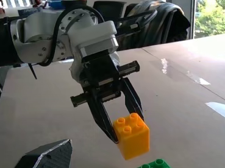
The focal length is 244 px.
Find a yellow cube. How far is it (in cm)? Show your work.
Position in the image: (132, 135)
Edges: (125, 116), (140, 154)
Size in the image = sqrt((140 - 125)^2 + (154 - 116)^2) = 41 px
Actual size ≈ 4.8 cm
Depth = focal length * actual size / size in the image = 244 * 4.8 / 41 = 28.6 cm
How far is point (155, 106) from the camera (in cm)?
42.5
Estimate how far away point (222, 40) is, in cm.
78.8
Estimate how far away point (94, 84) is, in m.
0.287
